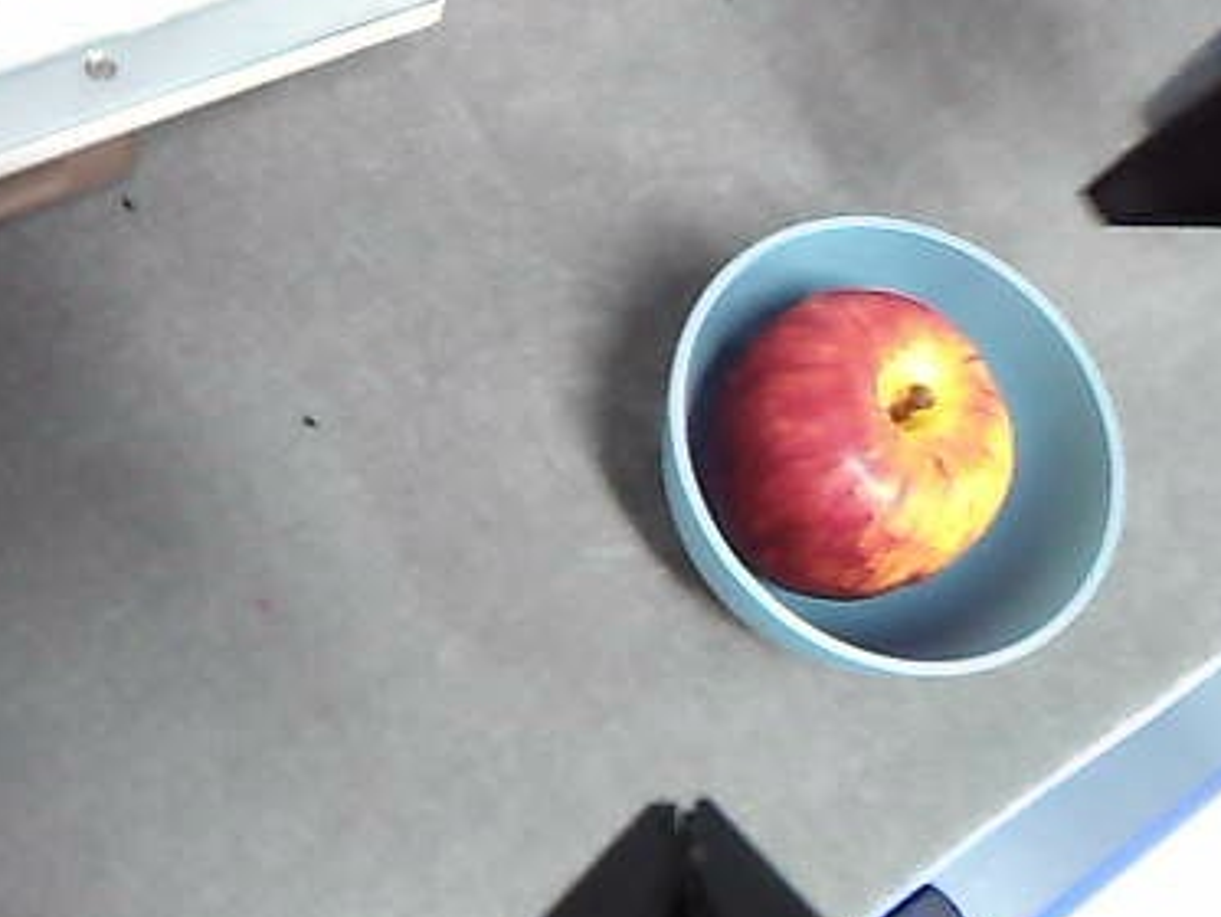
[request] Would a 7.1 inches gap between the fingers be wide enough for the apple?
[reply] Yep.
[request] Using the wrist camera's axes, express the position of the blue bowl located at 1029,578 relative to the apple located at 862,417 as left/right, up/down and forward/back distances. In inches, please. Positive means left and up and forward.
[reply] [-1.8, -1.5, +1.2]
